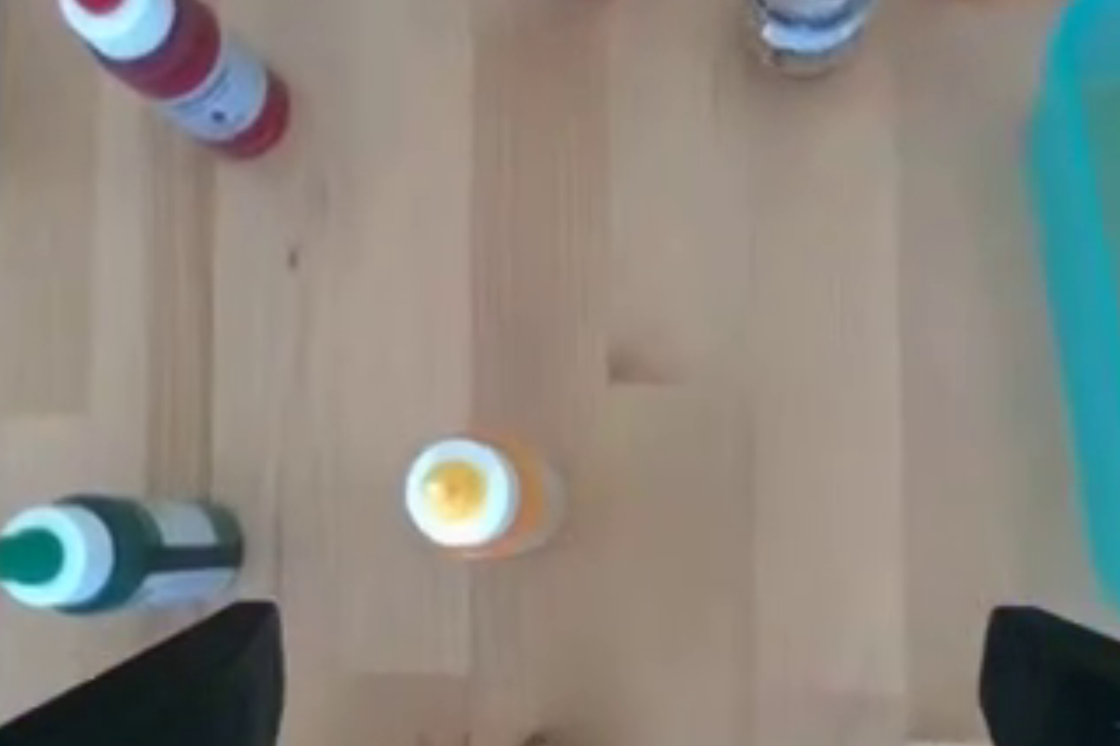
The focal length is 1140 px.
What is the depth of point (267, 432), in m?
0.40
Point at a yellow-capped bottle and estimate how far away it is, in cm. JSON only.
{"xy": [484, 499], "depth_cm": 28.5}
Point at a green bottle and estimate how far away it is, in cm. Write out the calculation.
Position in the image: (96, 555)
Opposite edges: (108, 499), (108, 611)
Size in the image = 611 - 499 = 112 px
Real size ≈ 3.2 cm
Distance = focal length · real size / size in the image = 1140 · 3.2 / 112 = 32.6 cm
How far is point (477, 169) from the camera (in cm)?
39.2
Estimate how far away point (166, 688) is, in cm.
8.5
